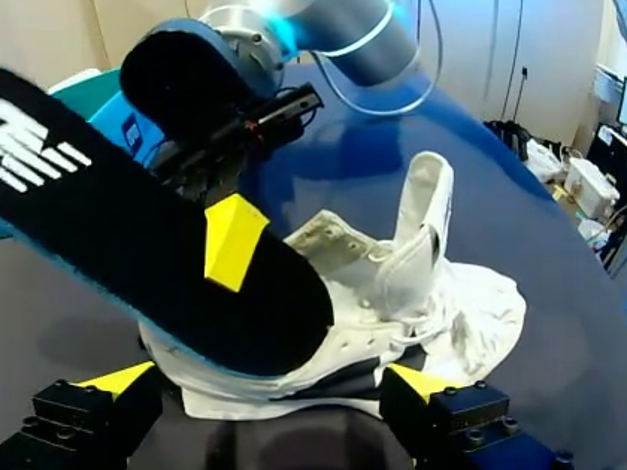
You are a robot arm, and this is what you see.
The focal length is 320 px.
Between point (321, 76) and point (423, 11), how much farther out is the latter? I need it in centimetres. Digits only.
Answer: 84.8
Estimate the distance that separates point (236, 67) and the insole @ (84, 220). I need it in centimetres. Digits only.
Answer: 12.9
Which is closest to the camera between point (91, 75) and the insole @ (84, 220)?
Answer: insole @ (84, 220)
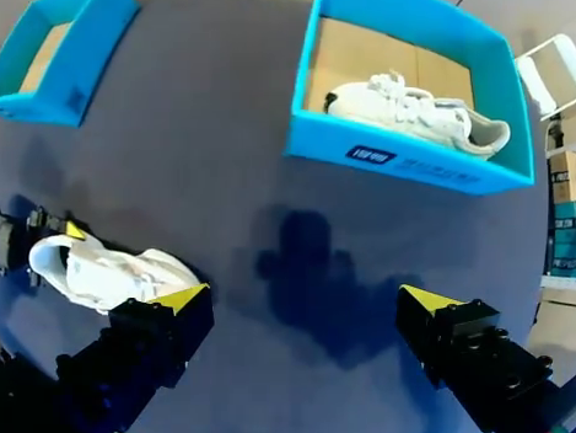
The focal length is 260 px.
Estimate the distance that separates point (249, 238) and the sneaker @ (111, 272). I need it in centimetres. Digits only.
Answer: 20.0
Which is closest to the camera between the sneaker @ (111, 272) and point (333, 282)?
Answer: sneaker @ (111, 272)
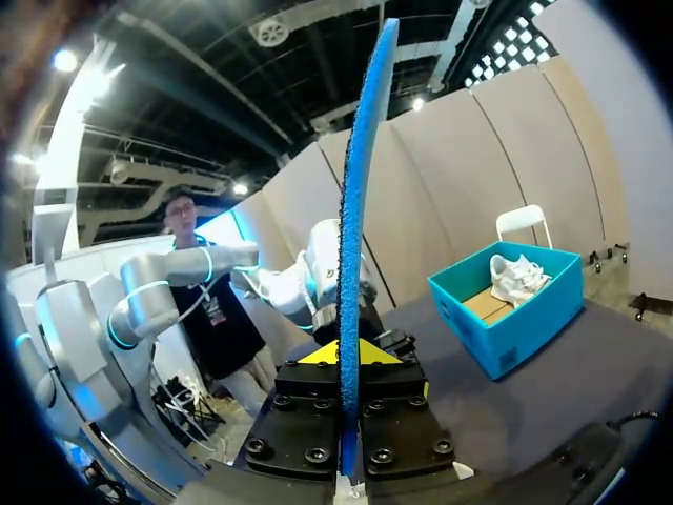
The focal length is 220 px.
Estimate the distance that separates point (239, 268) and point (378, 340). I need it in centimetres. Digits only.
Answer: 51.6
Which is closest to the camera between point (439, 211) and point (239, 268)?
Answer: point (239, 268)
